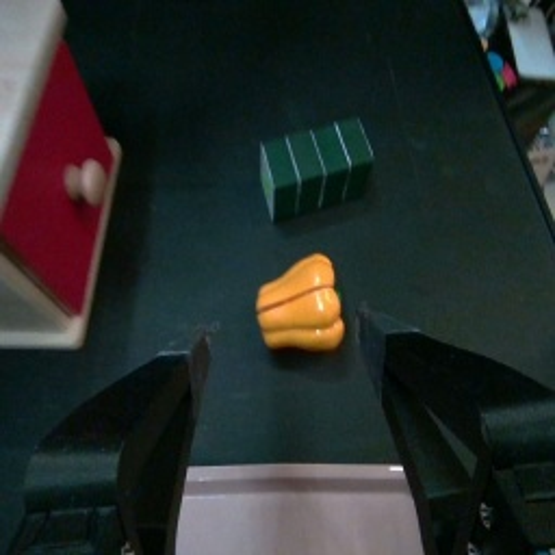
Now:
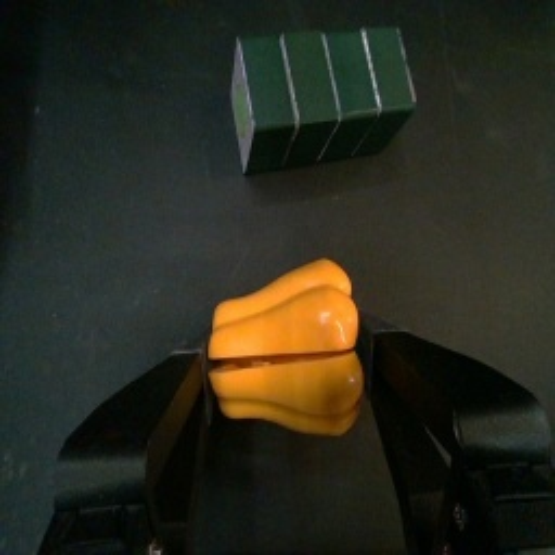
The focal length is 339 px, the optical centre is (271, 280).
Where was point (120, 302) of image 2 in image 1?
[201, 303]
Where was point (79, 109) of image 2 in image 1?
[175, 203]
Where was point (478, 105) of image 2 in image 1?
[432, 154]
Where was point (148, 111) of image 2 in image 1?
[213, 197]
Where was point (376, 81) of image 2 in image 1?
[346, 149]
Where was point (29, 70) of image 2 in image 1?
[149, 188]
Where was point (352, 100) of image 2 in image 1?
[332, 162]
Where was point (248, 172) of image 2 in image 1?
[275, 220]
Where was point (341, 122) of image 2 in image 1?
[327, 176]
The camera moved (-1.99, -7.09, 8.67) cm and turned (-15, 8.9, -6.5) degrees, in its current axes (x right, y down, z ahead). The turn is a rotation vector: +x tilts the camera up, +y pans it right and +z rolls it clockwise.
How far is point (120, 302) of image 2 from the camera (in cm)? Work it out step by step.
Same point in image 1: (201, 303)
Lens distortion: small
Without the rotation = (201, 303) rotated by (15, -8.9, 6.5) degrees = (144, 200)
Shift in y = 200 - 302 = -102 px
Pixels from centre = 200 - 280 = -80 px
Depth = (focal length · move down - pixels from centre · move ahead) / shift = (339 · (-7.09) - (-80) · 8.67) / (-102) = (-2403.51 - (-693.6)) / (-102) = -1709.91 / (-102) = 16.8 cm
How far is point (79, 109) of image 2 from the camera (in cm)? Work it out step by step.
Same point in image 1: (175, 203)
Lens distortion: small, but non-square pixels can throw off triangulation
Depth by eye ≈ 17.1 cm
